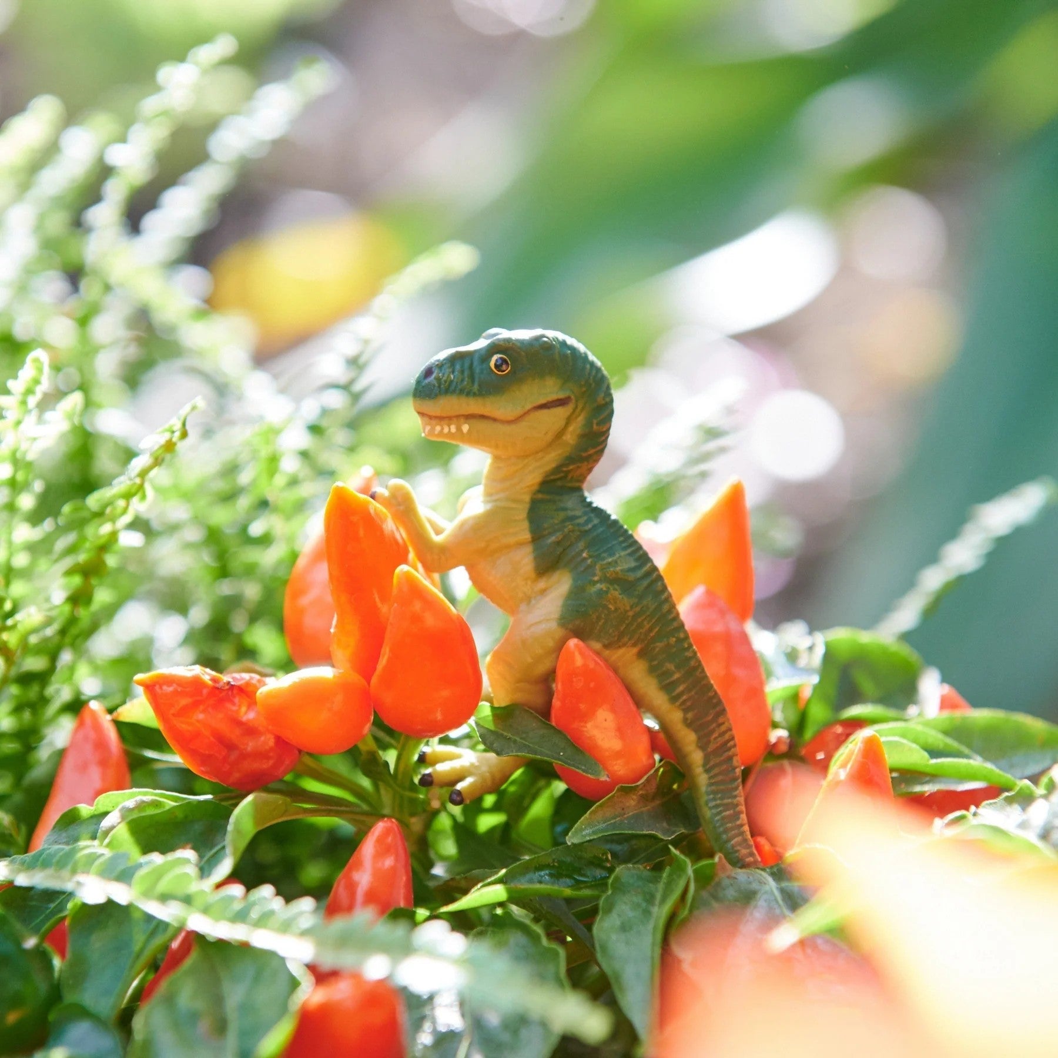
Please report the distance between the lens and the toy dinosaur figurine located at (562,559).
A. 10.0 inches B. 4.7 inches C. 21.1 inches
A
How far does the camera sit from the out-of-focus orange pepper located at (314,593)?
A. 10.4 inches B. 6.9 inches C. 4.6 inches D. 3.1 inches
A
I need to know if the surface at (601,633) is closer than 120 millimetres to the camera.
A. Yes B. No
B
